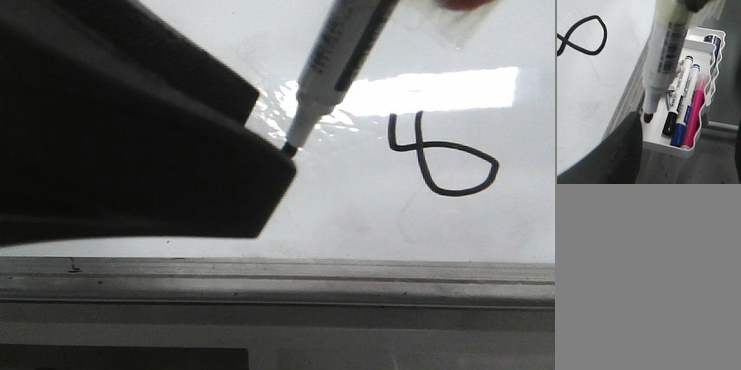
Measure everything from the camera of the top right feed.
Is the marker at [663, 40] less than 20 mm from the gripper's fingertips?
no
